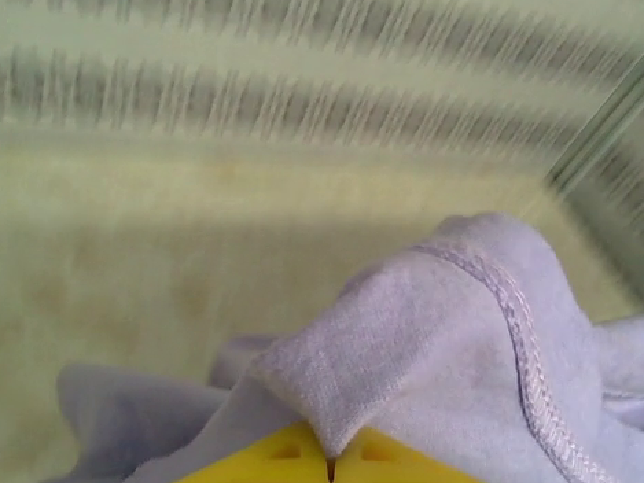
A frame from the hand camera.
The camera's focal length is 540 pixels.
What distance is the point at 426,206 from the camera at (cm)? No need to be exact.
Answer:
~76 centimeters
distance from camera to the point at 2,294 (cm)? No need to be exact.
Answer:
~48 centimeters
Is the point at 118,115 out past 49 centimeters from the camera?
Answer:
yes
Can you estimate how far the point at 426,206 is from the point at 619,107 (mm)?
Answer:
~367 millimeters
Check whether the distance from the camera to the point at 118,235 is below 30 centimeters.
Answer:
no
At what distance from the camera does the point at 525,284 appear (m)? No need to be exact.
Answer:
~0.10 meters
